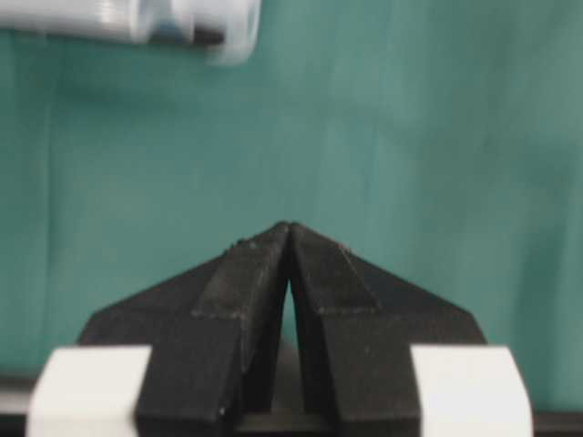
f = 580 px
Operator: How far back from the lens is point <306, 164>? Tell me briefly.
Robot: Point <306, 164> sits 46.0 centimetres from the camera.
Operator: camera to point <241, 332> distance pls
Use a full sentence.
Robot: The estimated depth of point <241, 332> from the camera is 9.7 centimetres.
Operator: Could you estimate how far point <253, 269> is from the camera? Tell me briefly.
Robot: Point <253, 269> sits 12.0 centimetres from the camera.
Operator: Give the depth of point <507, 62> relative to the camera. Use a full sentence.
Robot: The estimated depth of point <507, 62> from the camera is 47.5 centimetres.
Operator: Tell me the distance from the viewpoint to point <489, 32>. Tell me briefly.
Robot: By my estimate, point <489, 32> is 47.3 centimetres from the camera.
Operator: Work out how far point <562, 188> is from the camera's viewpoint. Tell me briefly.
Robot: The z-distance from the camera to point <562, 188> is 48.3 centimetres.
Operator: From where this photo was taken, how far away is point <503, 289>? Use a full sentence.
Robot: The distance between the camera and point <503, 289> comes out to 48.3 centimetres.
